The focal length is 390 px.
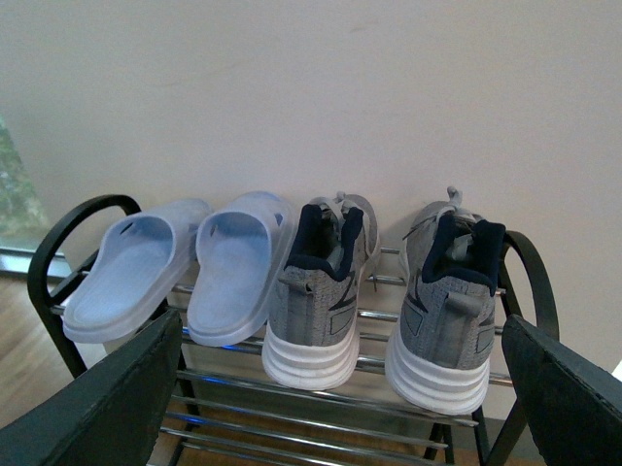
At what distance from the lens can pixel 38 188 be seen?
0.580 m

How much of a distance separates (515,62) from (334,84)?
0.184 m

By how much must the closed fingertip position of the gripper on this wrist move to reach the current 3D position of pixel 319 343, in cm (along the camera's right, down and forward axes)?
(-0.2, 5.9, 19.7)

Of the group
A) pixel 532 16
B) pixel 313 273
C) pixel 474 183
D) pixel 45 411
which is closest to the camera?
pixel 45 411

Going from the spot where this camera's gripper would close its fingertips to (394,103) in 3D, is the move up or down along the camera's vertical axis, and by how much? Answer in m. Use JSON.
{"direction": "up", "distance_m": 0.171}

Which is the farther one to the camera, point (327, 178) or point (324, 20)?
point (327, 178)

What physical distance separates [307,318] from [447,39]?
1.011 feet

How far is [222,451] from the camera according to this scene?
73.7cm

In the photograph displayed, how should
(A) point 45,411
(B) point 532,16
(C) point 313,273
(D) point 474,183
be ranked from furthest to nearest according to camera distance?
(D) point 474,183, (B) point 532,16, (C) point 313,273, (A) point 45,411

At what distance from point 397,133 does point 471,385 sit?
0.926ft

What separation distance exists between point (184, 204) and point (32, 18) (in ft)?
0.891

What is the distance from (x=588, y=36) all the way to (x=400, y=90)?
17.7 cm

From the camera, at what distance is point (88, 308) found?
35.6 centimetres

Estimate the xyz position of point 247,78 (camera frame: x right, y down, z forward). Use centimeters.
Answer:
(-7.4, -18.4, 44.5)

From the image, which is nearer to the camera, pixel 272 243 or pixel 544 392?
pixel 544 392

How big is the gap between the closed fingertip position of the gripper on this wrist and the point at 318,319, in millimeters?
194

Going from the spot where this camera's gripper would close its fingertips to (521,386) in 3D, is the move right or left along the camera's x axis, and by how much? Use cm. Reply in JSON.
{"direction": "right", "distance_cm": 4.1}

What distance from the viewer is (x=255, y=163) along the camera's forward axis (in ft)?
1.621

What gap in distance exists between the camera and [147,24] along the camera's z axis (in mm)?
432

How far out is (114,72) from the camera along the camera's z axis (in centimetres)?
46.7

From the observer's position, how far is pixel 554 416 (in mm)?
79

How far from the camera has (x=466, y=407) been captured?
0.269 meters

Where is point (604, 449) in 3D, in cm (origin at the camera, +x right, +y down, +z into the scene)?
(5.2, 3.8, 6.8)

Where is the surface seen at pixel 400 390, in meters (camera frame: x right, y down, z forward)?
(0.067, 0.115, 0.288)

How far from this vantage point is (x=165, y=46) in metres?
0.442
